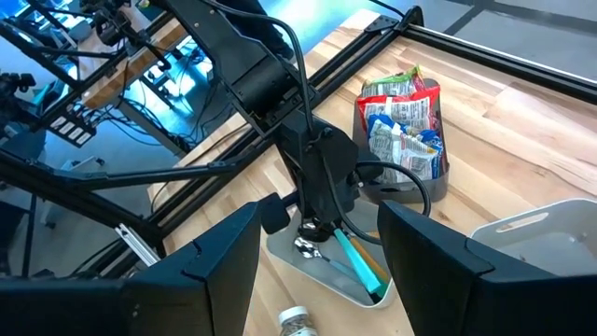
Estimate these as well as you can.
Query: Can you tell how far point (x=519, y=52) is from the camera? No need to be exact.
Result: Close to 61 inches.
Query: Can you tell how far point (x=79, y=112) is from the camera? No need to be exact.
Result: Close to 58 inches.
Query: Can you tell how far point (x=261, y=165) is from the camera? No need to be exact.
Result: Close to 27 inches.
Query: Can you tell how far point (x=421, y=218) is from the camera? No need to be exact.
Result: Close to 3 inches.
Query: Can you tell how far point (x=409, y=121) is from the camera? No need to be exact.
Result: Close to 17 inches.
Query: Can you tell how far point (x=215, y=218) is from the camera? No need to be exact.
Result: Close to 26 inches.
